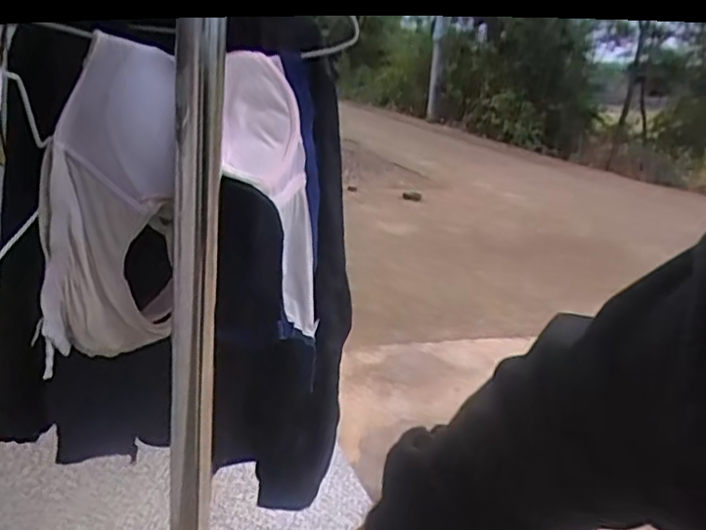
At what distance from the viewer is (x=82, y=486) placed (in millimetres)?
1722

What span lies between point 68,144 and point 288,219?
24.3cm

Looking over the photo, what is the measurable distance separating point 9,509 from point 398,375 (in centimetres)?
165.0

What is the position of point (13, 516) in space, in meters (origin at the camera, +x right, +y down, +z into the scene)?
(-0.827, 0.613, 1.623)

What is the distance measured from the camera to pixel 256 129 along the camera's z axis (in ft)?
2.395

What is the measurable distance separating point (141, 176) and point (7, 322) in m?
0.289

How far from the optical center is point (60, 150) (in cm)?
70.0

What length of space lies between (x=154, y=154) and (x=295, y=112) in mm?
159

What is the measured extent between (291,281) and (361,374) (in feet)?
6.671

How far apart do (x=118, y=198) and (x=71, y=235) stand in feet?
0.217

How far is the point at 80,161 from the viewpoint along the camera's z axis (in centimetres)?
70.4

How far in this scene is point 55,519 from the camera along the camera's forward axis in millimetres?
1651

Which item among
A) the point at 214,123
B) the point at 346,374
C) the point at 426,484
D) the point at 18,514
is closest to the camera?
the point at 426,484

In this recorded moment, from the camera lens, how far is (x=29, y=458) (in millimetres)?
1749

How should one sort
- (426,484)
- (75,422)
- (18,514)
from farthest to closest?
(18,514) → (75,422) → (426,484)

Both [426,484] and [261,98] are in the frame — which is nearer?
[426,484]

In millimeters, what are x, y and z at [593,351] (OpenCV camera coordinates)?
(121, 44, 337)

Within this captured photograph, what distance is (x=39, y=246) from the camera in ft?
2.384

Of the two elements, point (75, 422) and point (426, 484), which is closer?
point (426, 484)

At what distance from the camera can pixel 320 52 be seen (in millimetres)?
817

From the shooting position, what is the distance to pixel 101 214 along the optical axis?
0.724 meters

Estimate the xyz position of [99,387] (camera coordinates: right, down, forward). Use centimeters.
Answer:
(-36.3, 17.6, 95.3)

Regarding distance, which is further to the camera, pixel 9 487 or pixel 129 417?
pixel 9 487
